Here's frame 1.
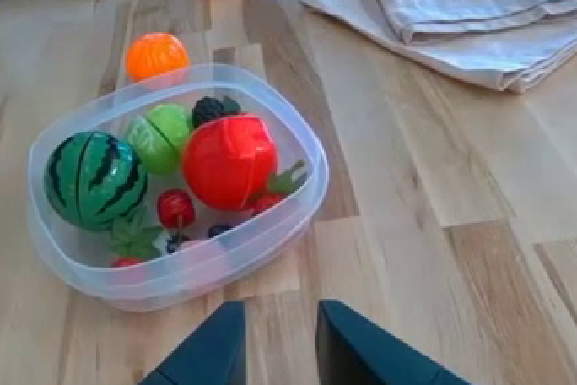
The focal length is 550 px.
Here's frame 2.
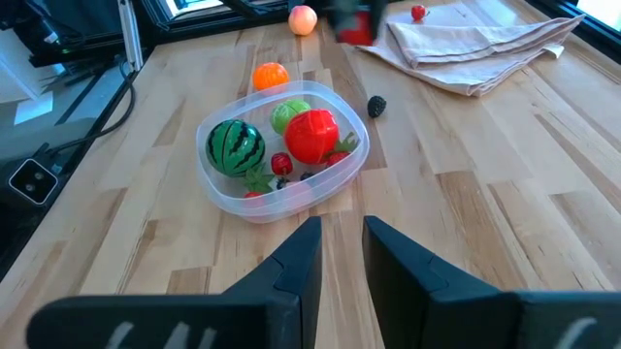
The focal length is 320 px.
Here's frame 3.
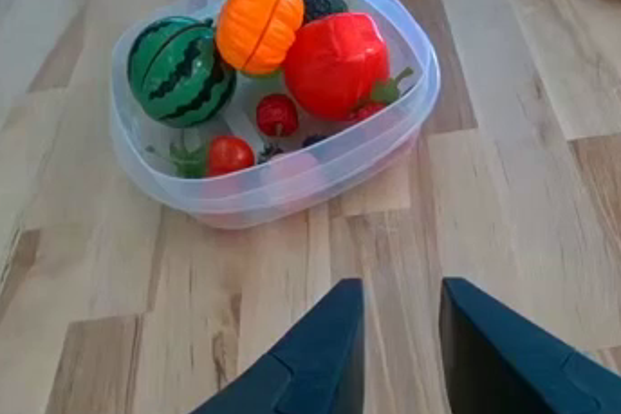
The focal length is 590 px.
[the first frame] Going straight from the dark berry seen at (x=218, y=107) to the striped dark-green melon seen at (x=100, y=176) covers 3.3 inches.
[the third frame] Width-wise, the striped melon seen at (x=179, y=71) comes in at 1.9 inches.
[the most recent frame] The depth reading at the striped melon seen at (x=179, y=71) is 11.8 inches.
